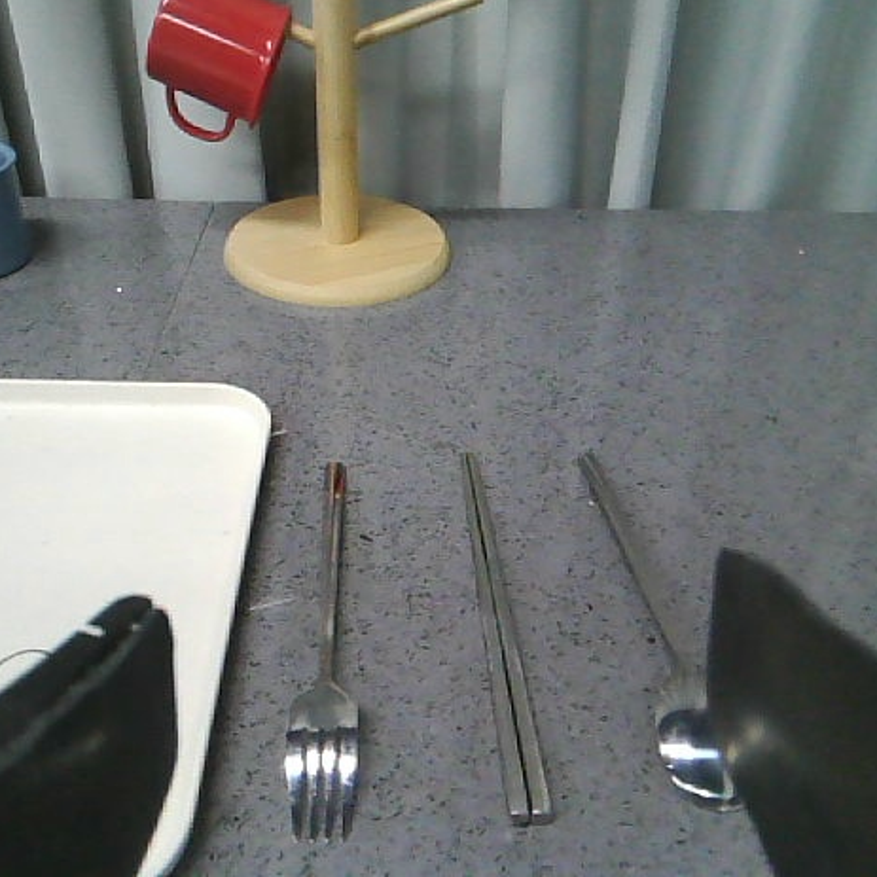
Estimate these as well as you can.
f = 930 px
Prompt: From the camera's view, which side of the spoon seen at column 690, row 752, right or left, is farther from the gripper?
Response: right

Prompt: If the spoon seen at column 690, row 752 and the fork seen at column 324, row 716 swapped places, on which side of the spoon seen at column 690, row 752 would the fork seen at column 324, row 716 then be in the image, left or right?
Response: right

Prompt: To lose sight of the tray seen at column 0, row 508 as quickly as possible by panning, which way should the camera go, right or left?
Response: right

Prompt: With pixel columns counted from the left edge, is the tray seen at column 0, row 508's column minus the centre column positive or negative?
Response: negative

